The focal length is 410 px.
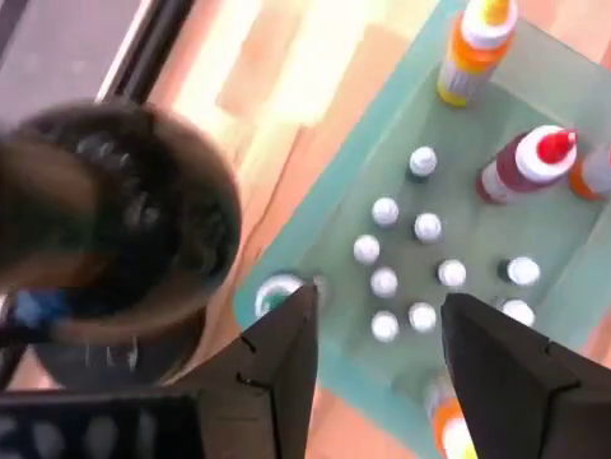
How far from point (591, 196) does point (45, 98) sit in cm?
44.2

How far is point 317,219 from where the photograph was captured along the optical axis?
31.8 cm

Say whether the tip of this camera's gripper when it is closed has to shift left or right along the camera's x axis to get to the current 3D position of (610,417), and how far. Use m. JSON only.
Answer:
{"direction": "right", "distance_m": 0.016}

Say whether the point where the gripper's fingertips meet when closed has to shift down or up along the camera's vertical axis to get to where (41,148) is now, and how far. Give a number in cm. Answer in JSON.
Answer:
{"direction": "up", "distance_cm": 4.7}

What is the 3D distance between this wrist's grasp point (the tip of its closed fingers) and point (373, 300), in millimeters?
203

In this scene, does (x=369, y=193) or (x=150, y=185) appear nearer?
(x=150, y=185)

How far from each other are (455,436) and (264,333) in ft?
0.563

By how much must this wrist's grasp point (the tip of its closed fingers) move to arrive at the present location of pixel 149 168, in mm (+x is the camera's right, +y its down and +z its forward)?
(-91, -47, 86)

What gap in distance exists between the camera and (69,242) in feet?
0.484

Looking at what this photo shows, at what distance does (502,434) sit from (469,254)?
240mm

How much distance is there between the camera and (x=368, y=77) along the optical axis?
1.052 feet

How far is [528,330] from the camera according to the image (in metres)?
0.077

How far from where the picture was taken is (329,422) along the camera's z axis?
11.99 inches

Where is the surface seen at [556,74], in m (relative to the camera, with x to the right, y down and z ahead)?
(0.191, -0.118, 0.294)

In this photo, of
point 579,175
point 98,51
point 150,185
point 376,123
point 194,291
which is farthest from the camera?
point 98,51

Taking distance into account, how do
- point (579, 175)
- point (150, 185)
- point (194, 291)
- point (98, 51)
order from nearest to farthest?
point (150, 185)
point (194, 291)
point (579, 175)
point (98, 51)

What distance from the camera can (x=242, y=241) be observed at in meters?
0.328

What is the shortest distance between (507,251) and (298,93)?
201 mm

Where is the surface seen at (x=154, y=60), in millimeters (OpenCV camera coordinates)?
(-119, -134, 342)

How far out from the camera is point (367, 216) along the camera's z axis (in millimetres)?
311

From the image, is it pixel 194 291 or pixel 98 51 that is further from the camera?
pixel 98 51

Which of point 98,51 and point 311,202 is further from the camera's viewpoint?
point 98,51

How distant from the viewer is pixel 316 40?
1.085 feet

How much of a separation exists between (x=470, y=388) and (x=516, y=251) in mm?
238

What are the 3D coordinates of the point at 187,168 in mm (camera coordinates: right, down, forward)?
(-57, -30, 209)

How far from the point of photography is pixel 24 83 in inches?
14.80
